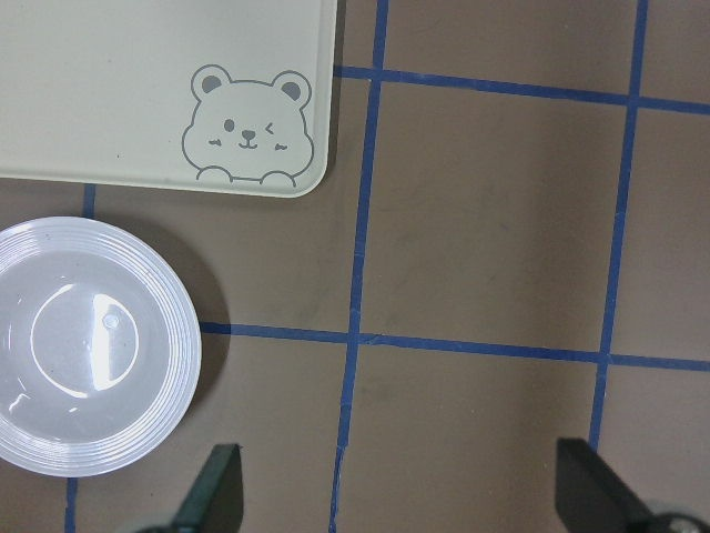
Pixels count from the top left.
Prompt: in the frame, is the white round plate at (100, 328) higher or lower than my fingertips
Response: Higher

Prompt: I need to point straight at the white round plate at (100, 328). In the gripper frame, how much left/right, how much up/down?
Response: Left 9.6 inches, down 1.2 inches

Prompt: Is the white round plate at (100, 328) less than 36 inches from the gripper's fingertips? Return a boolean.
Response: True

